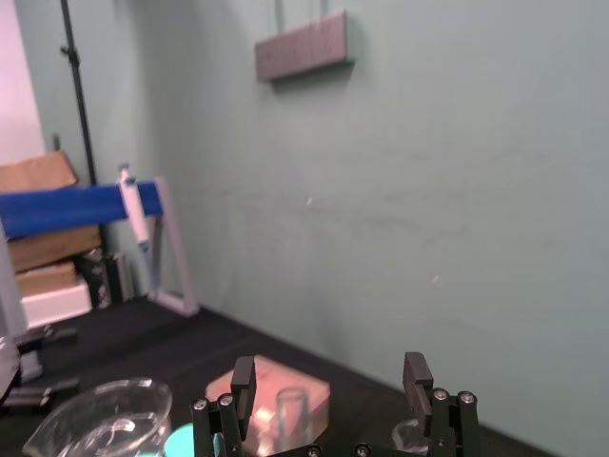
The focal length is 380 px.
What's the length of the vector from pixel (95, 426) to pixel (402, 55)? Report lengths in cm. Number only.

71.6

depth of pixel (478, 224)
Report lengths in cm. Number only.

65.8

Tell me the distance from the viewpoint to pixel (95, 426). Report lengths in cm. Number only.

31.2

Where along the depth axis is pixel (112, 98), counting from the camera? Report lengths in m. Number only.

1.544

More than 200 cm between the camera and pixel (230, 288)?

no

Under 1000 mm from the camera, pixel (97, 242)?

no

